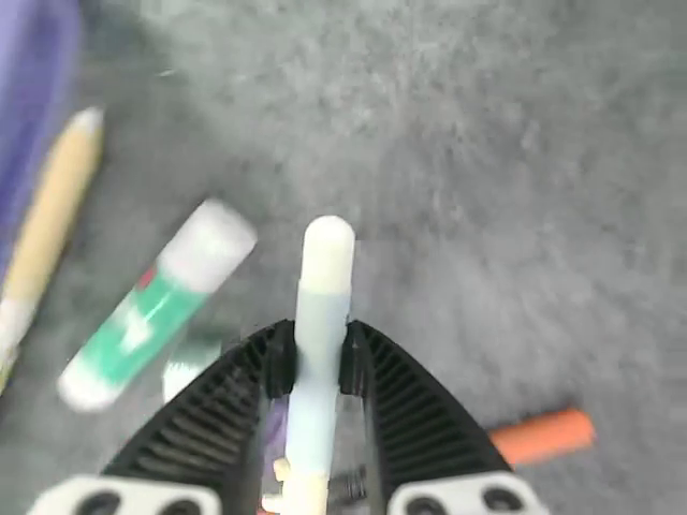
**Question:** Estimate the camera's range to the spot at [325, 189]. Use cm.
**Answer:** 15.7 cm

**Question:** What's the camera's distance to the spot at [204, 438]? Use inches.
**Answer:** 3.4 in

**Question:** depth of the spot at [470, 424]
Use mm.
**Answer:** 92 mm

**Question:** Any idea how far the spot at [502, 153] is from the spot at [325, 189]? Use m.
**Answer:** 0.057 m

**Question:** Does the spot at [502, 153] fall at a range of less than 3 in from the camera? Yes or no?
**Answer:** no

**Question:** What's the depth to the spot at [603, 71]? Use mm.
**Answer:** 144 mm

